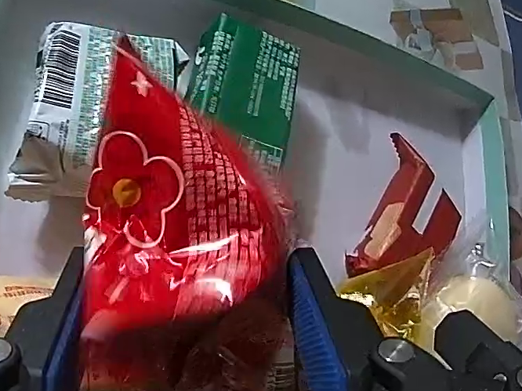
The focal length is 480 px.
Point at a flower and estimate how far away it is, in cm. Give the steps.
Position in the image: (133, 187)
Edges: (112, 229), (147, 154)
Size in pixels = sqrt((147 - 112)**2 + (229 - 154)**2) = 83 px
Real size ~ 1.9 cm
Depth = focal length * real size / size in pixels = 480 * 1.9 / 83 = 11.0 cm
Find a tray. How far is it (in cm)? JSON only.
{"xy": [364, 88], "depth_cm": 25.2}
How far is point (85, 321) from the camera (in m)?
0.092
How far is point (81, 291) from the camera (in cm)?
9.7
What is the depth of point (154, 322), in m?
0.091
